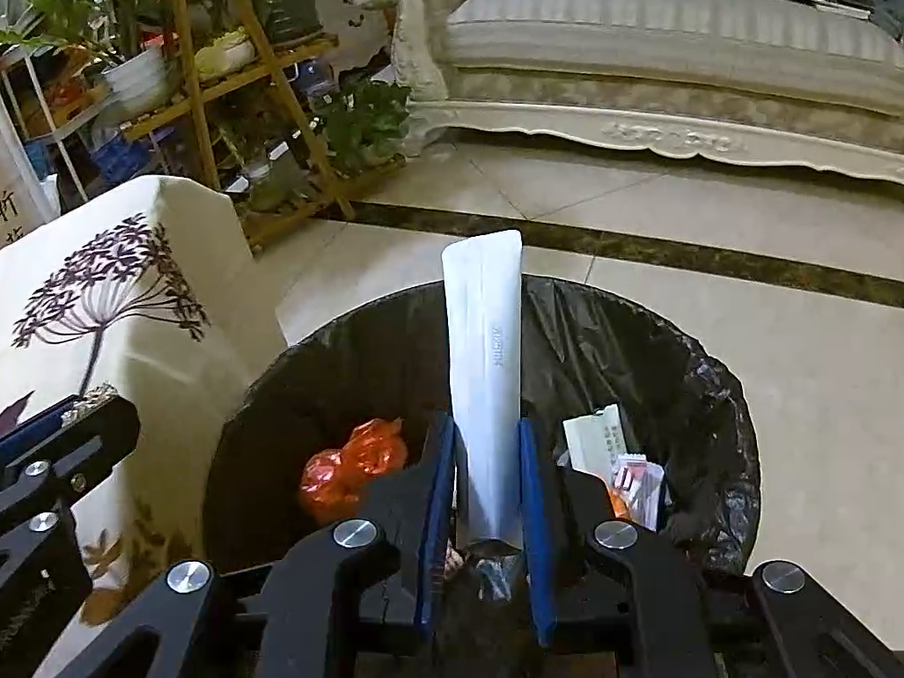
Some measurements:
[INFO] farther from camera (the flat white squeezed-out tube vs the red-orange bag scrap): the red-orange bag scrap
